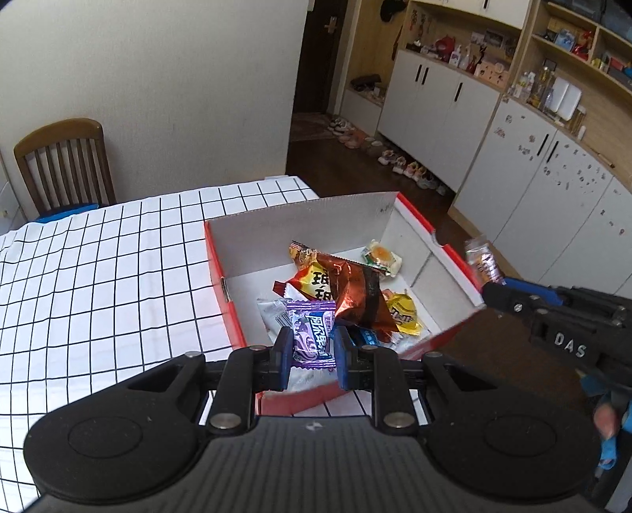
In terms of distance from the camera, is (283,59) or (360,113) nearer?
(283,59)

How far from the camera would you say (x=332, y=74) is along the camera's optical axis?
2.557 metres

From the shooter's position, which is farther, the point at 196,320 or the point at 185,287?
the point at 185,287

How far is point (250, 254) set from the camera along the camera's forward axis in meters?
0.380

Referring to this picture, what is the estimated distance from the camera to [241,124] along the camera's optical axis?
1.101 m

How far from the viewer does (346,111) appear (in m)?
2.677

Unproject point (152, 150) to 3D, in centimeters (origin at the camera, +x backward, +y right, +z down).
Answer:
(-98.9, -63.9, -44.9)

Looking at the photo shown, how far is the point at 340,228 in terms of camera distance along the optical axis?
41.9cm

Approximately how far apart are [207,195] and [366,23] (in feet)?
9.016

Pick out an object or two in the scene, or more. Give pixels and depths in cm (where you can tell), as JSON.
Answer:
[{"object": "purple candy packet", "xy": [312, 336], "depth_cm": 15.1}, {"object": "brown foil bag", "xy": [356, 292], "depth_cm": 28.4}, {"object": "wooden chair", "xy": [65, 162]}, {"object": "small cake packet", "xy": [381, 257], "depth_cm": 42.3}, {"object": "yellow packet", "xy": [405, 312], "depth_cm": 32.9}, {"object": "red cardboard box", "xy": [221, 272]}]

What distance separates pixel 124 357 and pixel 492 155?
194.4 centimetres

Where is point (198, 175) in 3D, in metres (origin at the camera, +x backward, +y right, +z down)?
(-1.180, -0.500, -0.381)

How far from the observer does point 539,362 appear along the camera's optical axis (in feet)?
3.768

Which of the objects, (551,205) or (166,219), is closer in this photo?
(166,219)

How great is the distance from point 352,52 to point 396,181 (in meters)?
1.417

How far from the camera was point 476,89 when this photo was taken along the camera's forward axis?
4.613 feet

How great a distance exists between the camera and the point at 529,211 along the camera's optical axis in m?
1.356

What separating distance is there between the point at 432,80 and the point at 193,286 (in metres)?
2.110
